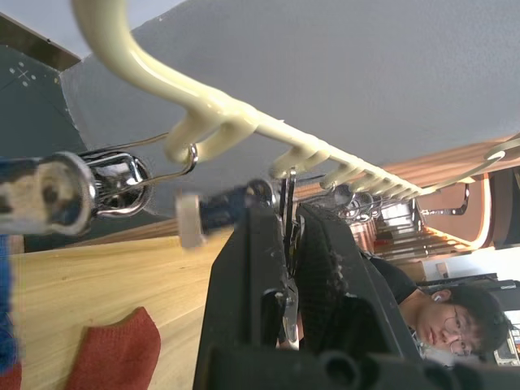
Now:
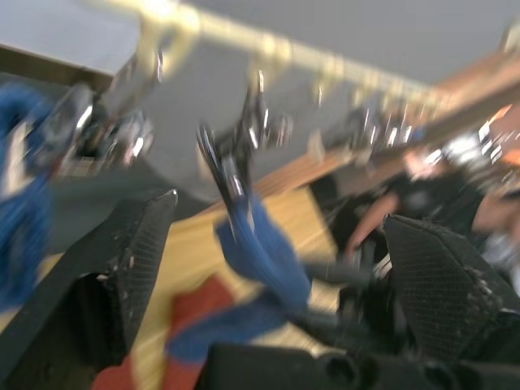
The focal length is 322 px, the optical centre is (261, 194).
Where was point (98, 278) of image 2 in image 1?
on the gripper
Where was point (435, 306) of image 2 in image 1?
on the gripper
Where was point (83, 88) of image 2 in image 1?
moved
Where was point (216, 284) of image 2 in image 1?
[140, 320]
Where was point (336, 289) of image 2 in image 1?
hidden
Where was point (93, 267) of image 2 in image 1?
on the gripper
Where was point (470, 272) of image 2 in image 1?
on the gripper
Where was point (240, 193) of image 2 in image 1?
moved
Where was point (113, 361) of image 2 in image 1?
on the gripper
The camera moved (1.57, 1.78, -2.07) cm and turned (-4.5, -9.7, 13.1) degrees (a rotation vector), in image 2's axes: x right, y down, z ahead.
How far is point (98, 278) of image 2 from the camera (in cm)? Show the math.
Same point in image 1: it moves with the camera, so can't triangulate
Estimated depth ≈ 6.0 cm
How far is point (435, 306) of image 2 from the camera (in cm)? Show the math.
Same point in image 1: it moves with the camera, so can't triangulate
Estimated depth ≈ 7.9 cm
